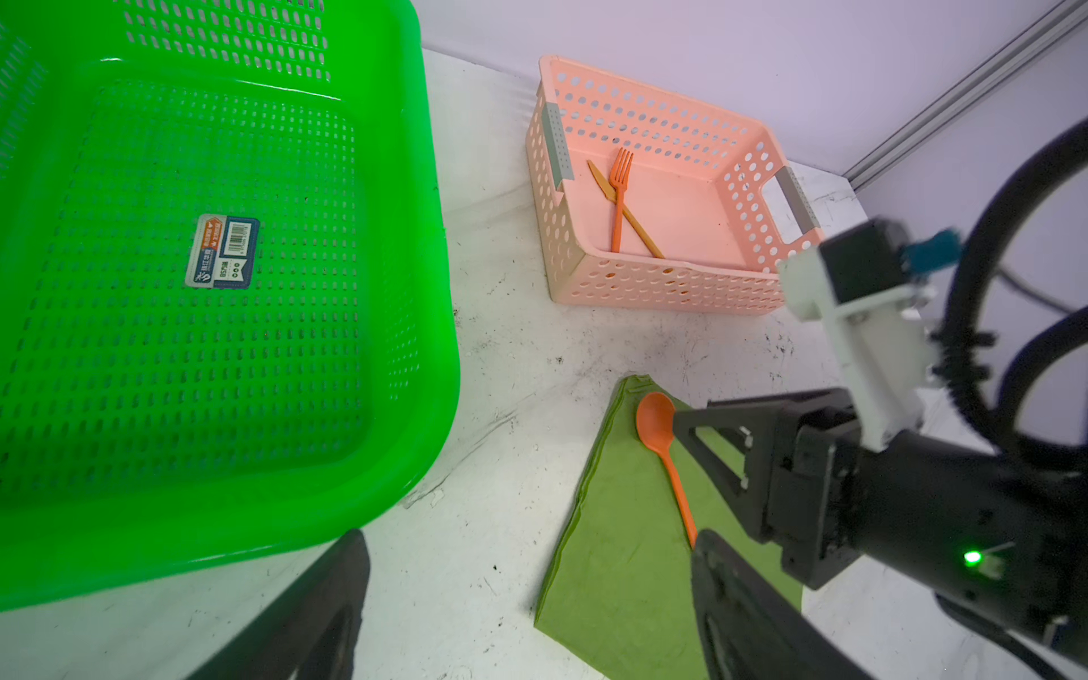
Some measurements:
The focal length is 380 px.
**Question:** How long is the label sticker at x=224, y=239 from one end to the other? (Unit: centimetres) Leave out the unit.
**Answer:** 5.2

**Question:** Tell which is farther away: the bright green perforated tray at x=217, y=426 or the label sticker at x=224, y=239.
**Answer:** label sticker

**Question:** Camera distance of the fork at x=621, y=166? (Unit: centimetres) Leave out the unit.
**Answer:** 43.9

